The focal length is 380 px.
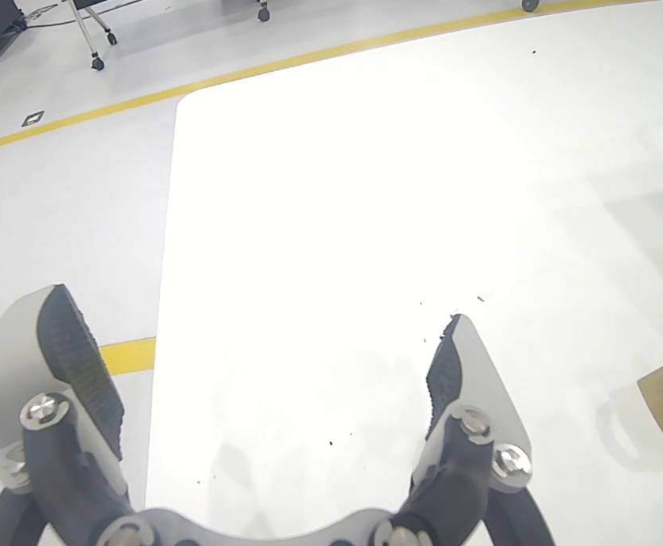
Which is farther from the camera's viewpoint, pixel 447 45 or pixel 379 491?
pixel 447 45

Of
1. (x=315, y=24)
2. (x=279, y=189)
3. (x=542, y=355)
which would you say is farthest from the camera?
(x=315, y=24)

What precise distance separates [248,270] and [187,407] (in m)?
0.112

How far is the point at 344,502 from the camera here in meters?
0.199

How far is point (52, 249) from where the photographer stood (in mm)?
1462

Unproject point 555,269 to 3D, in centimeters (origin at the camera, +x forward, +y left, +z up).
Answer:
(27.4, -14.9, 0.2)

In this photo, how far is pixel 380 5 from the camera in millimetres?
2253

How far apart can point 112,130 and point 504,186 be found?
2.205 meters

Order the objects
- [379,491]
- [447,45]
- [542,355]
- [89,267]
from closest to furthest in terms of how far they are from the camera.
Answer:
1. [379,491]
2. [542,355]
3. [447,45]
4. [89,267]

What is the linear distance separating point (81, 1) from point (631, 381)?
10.232 ft

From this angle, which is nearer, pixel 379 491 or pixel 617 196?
pixel 379 491

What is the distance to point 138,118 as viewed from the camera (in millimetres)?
1963

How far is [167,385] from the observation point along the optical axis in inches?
9.46

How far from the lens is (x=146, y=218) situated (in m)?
1.499

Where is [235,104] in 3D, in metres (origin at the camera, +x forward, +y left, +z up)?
(0.431, 0.109, 0.193)

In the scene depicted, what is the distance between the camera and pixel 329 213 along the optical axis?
0.321 m

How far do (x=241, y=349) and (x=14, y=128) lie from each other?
2895 mm

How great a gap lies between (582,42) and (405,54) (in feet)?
0.609

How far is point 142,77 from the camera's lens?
2237 mm

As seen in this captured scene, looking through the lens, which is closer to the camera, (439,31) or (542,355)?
(542,355)

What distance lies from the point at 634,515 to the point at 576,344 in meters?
0.093

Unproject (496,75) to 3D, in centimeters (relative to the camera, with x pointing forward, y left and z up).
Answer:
(41.7, -16.6, 20.0)

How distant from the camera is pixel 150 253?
1386 mm
